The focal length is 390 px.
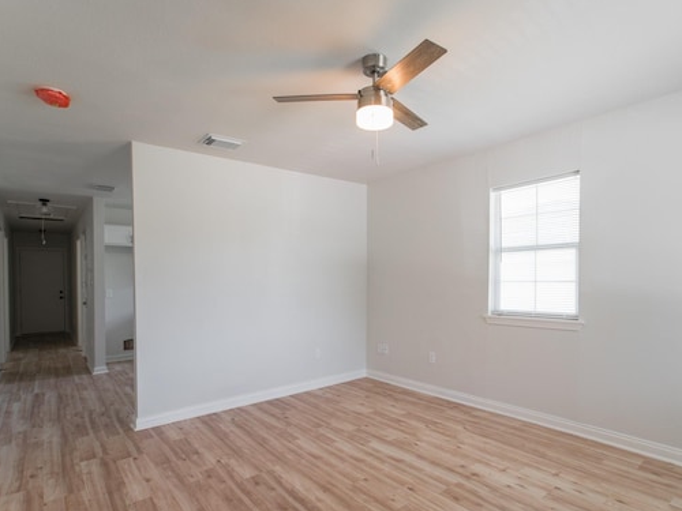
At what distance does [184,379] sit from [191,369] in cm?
10

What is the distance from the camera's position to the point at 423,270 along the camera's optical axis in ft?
14.7

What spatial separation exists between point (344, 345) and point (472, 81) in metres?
3.60

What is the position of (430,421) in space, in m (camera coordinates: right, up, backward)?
(0.84, -1.56, -3.53)

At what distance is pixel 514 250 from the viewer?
3652 mm

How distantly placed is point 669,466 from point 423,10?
130 inches

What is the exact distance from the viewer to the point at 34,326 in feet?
32.7

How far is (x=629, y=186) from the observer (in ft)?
9.30

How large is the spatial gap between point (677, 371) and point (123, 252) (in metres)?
7.55

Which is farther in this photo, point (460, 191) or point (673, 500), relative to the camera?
point (460, 191)

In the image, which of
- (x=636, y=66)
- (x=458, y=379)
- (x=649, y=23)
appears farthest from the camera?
(x=458, y=379)

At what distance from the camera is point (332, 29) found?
1951 mm

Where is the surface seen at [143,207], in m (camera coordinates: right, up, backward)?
(-1.82, 0.44, -3.73)

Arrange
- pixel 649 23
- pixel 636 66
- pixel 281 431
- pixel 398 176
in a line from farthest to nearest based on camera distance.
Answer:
pixel 398 176, pixel 281 431, pixel 636 66, pixel 649 23

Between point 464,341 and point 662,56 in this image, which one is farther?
point 464,341

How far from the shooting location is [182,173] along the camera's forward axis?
393 cm

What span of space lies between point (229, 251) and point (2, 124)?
2.03 meters

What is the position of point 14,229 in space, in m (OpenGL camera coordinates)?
(-7.66, 0.60, -9.62)

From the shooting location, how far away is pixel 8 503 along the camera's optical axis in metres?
2.47

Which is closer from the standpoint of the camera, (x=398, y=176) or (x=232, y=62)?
(x=232, y=62)

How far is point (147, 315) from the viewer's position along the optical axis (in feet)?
12.2

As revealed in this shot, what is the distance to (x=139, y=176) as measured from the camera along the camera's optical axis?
3709mm

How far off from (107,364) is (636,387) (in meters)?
6.85
